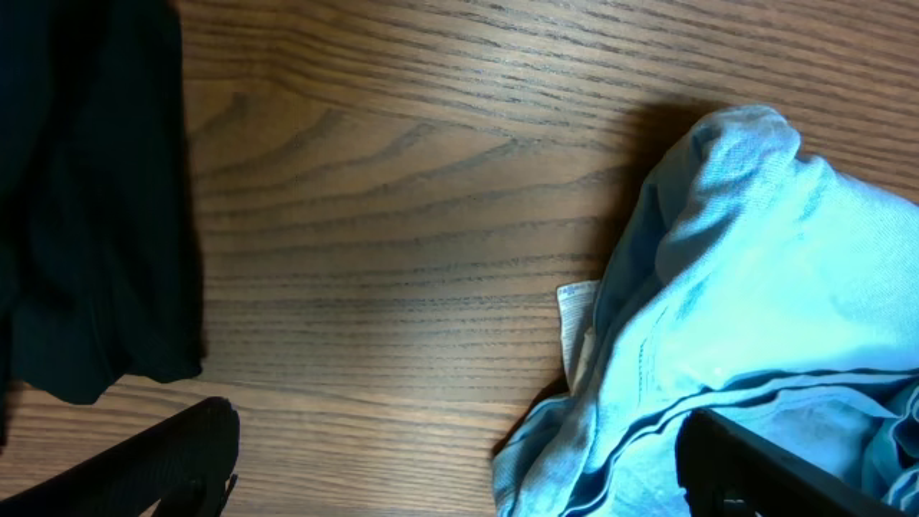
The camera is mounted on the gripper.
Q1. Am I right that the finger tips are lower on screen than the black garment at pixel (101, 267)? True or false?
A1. True.

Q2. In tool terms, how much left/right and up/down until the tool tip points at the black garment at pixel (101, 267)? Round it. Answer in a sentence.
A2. In the wrist camera view, aligning the jaws with the black garment at pixel (101, 267) takes a move of 5 inches to the left and 0 inches up.

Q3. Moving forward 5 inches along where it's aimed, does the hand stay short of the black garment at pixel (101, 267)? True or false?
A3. false

